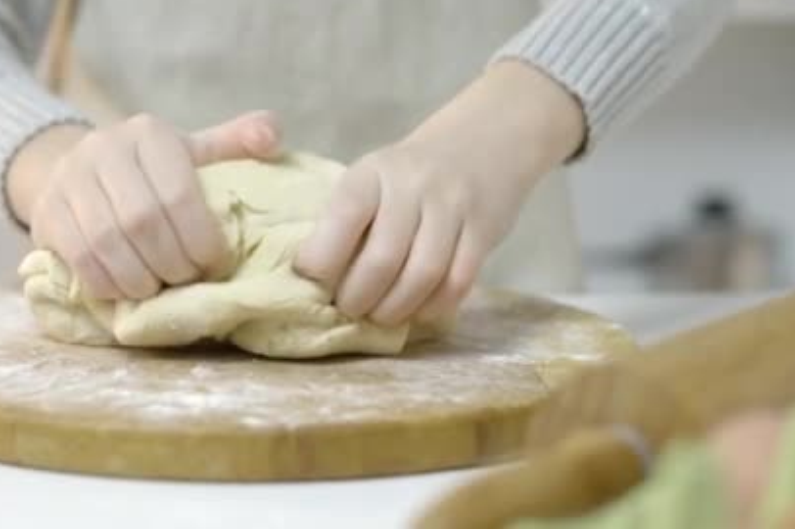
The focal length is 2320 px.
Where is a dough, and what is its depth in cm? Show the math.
Location: (235, 294)
Edges: (36, 310), (447, 326)
Apparent size = √((447 - 36)² + (326 - 310)²) = 411 px
Physical size ≈ 19.2 cm
Depth = focal length × physical size / apparent size = 2320 × 19.2 / 411 = 108.4 cm
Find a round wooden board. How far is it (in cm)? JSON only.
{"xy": [214, 396], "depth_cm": 98.5}
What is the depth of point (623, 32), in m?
1.17
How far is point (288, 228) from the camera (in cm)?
109.7
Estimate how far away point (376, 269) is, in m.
1.05
